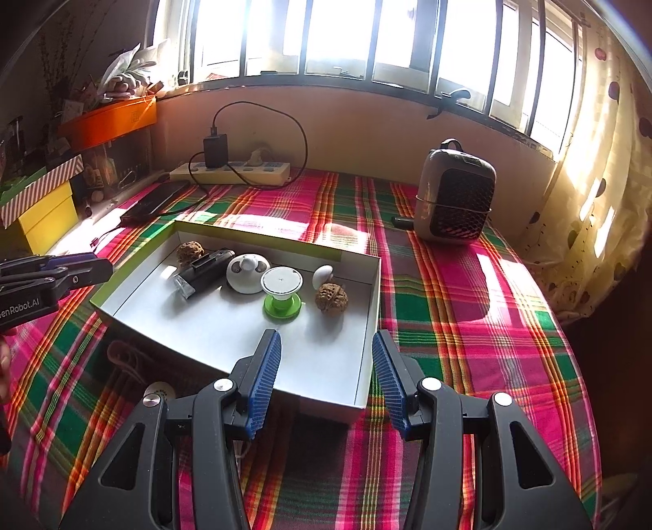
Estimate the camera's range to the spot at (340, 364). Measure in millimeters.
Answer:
184
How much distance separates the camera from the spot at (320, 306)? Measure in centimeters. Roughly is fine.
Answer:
21
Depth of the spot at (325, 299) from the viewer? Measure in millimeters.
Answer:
205
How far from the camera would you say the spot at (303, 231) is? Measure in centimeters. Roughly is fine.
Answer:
32
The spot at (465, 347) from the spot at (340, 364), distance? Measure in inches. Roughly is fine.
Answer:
5
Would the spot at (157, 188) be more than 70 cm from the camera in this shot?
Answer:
No.
